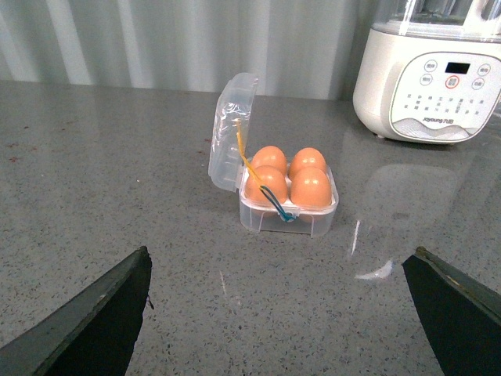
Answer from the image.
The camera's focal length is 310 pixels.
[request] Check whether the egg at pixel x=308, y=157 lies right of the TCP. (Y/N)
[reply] Y
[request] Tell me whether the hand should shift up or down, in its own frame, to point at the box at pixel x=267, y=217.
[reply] down
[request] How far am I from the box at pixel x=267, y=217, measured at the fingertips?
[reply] 21 cm
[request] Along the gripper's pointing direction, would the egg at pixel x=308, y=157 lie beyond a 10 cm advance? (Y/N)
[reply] Y
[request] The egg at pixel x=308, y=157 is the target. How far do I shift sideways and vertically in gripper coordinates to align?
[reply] right by 6 cm, down by 7 cm
